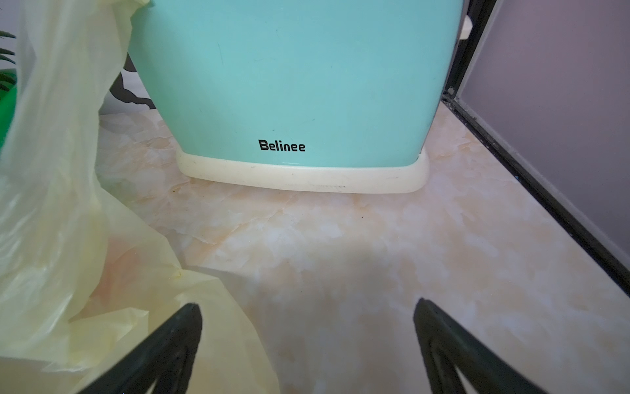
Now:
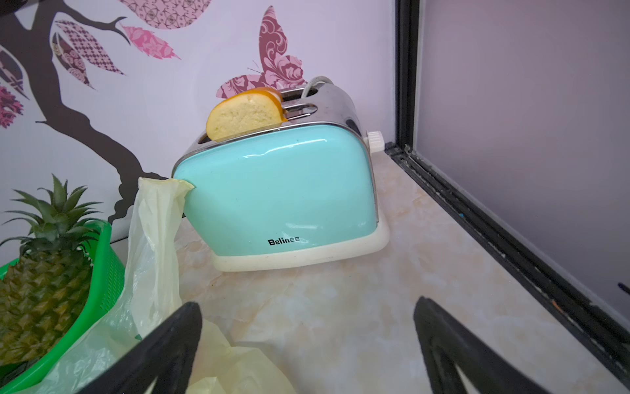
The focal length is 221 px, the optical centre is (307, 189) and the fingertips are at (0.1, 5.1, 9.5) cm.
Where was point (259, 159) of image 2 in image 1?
out of view
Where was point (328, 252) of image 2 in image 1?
[341, 179]
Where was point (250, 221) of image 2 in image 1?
[235, 100]
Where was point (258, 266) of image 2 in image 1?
[239, 178]
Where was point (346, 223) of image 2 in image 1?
[381, 141]
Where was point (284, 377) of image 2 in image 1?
[249, 323]
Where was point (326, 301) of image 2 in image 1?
[325, 240]
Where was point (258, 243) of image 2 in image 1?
[243, 141]
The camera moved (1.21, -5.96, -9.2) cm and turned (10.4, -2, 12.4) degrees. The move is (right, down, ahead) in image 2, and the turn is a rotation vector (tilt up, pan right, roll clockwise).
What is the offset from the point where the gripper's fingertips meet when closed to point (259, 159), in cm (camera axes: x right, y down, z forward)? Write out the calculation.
In image 1: out of view, so can't triangulate
Depth ≈ 23.7 cm
Right of the camera ≈ -5.1 cm
Down from the camera ≈ -3.0 cm
Offset = (right, down, depth) − fingertips = (-5.1, -3.0, 23.7) − (0.1, 5.1, 9.5) = (-5.2, -8.1, 14.2) cm
Would closing now pinch that exact spot? no
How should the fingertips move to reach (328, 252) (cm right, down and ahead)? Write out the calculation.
In image 1: (341, 179)
Lens distortion: small, but non-square pixels can throw off triangulation
Depth ≈ 30.1 cm
Right of the camera ≈ 3.0 cm
Down from the camera ≈ 8.1 cm
Offset = (right, down, depth) − fingertips = (3.0, 8.1, 30.1) − (0.1, 5.1, 9.5) = (2.9, 3.0, 20.6) cm
Would closing now pinch that exact spot? no
